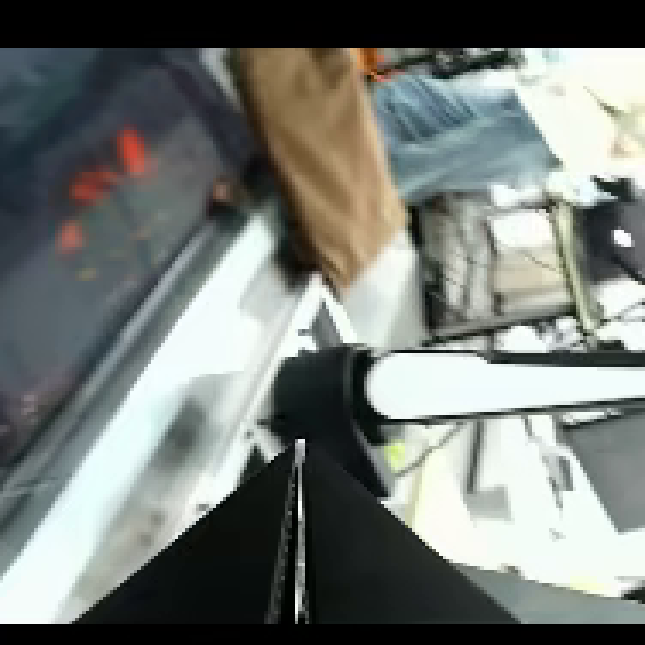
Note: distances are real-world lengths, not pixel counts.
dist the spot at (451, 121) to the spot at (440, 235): 1.3m
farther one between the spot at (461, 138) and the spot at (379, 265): the spot at (461, 138)
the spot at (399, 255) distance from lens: 1.2m
